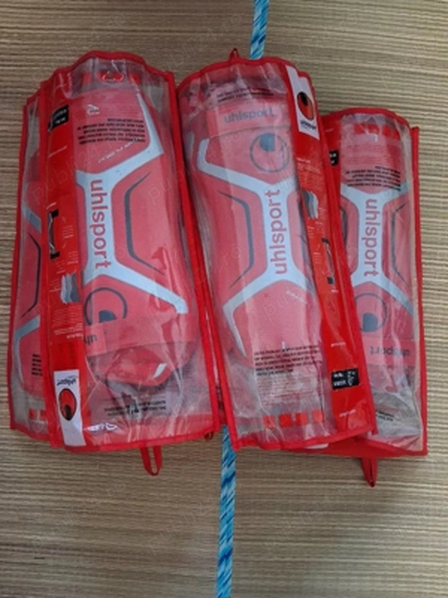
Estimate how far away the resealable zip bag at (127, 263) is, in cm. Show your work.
Edge pixels: (103, 51), (152, 475)
Physical size ≈ 38.1 cm
Apparent size = sqrt((152 - 103)^2 + (475 - 51)^2) = 427 px
Focal length ≈ 470 px
Distance = focal length * physical size / apparent size = 470 * 38.1 / 427 = 41.9 cm
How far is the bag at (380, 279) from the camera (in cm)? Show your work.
Edge pixels: (367, 107), (403, 454)
Physical size ≈ 31.7 cm
Apparent size = sqrt((403 - 367)^2 + (454 - 107)^2) = 349 px
Distance = focal length * physical size / apparent size = 470 * 31.7 / 349 = 42.7 cm
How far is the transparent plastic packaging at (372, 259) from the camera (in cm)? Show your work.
Edge pixels: (367, 108), (413, 453)
Physical size ≈ 31.6 cm
Apparent size = sqrt((413 - 367)^2 + (453 - 108)^2) = 348 px
Distance = focal length * physical size / apparent size = 470 * 31.6 / 348 = 42.7 cm
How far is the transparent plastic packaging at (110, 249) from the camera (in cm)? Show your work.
Edge pixels: (83, 56), (129, 448)
Physical size ≈ 35.2 cm
Apparent size = sqrt((129 - 83)^2 + (448 - 56)^2) = 395 px
Distance = focal length * physical size / apparent size = 470 * 35.2 / 395 = 41.9 cm
